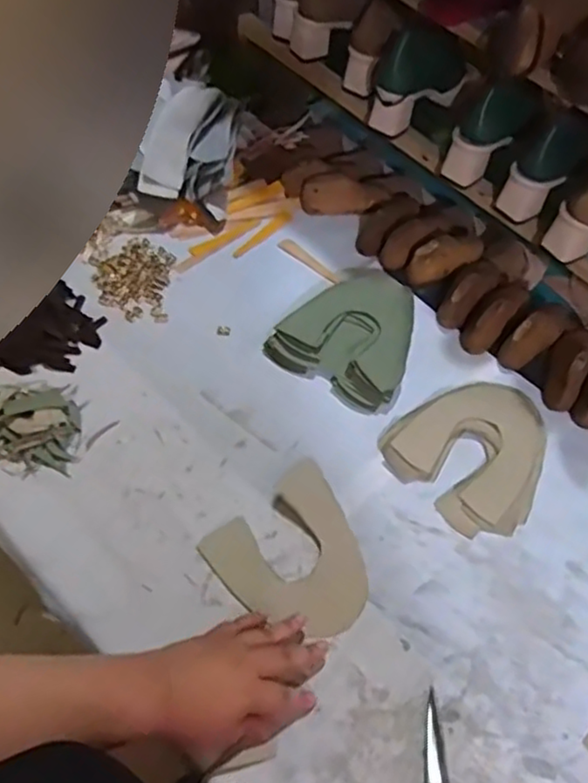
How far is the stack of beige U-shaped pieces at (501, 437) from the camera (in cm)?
75.8
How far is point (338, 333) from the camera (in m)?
0.821
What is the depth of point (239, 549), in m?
0.665
